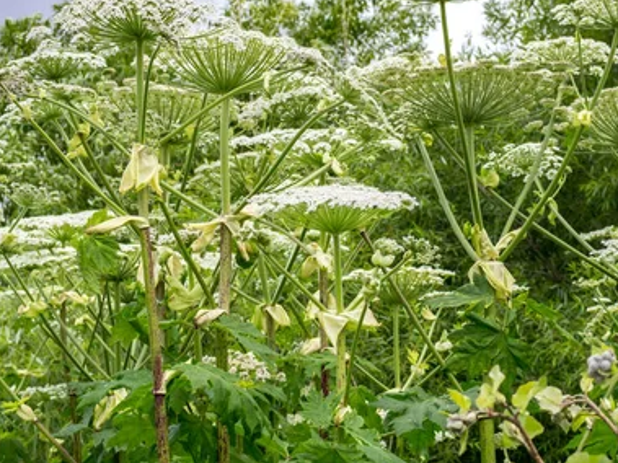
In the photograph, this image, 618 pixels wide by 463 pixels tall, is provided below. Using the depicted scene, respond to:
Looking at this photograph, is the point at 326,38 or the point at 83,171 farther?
the point at 326,38

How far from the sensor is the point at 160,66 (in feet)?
10.7

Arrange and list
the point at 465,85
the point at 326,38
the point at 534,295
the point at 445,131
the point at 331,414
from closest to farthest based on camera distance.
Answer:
the point at 331,414 < the point at 465,85 < the point at 445,131 < the point at 534,295 < the point at 326,38

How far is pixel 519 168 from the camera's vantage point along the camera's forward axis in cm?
417

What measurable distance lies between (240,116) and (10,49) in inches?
525

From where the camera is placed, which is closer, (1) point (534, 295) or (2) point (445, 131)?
(2) point (445, 131)

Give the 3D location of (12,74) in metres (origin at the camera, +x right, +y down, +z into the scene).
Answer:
(-0.82, -0.43, 3.05)

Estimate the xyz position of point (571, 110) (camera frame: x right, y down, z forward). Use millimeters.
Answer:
(762, -352, 3212)

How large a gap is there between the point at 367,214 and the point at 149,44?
767 millimetres

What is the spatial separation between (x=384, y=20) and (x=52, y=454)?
11.0 metres

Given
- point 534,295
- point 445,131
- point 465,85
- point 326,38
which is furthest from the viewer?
point 326,38

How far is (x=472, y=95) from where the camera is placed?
125 inches

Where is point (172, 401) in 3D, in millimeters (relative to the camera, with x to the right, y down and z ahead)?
(-327, 407, 2637)

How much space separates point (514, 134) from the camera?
9.58 meters

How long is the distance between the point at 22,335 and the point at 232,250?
6.91m

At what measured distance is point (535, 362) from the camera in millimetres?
8612

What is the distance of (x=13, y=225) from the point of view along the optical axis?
4218mm

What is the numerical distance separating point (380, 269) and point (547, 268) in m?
6.92

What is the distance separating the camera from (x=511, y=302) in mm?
3089

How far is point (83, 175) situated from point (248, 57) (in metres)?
0.54

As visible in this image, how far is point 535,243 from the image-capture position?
10253 millimetres

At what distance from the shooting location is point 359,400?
120 inches

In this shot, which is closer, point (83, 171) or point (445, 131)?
point (83, 171)
